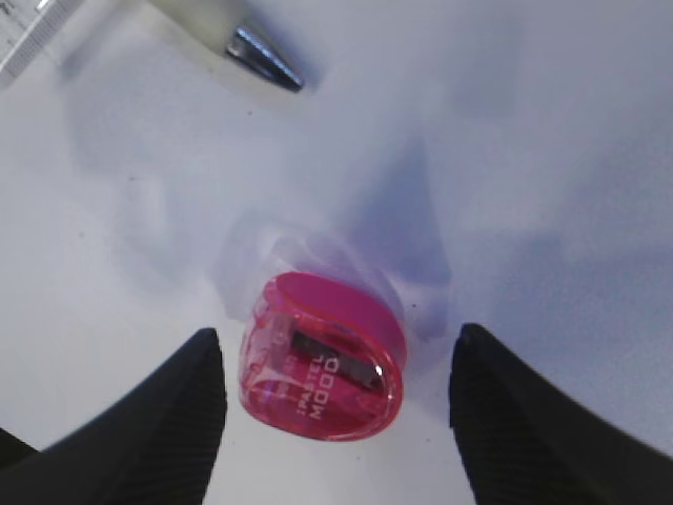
### So how far away from us is the point at (184, 403) in this picture?
9.2 centimetres

### Now find how far the pink pencil sharpener at (321, 371) is from the point at (45, 99).
9.4 centimetres

### What's the depth to the pink pencil sharpener at (321, 371)?
12.0 centimetres

### How far is the point at (257, 192) from the point at (7, 274)?
8.2 centimetres

### depth check: the point at (78, 65) beyond the point at (7, 274)? Reply YES or NO.
NO

### How far from the camera would you say the point at (257, 192) is?
12.6 centimetres

### the point at (223, 128) further than 9 centimetres from cam
Reply YES or NO.
YES

### what is distance of the point at (45, 99) to the camera
12.8 centimetres

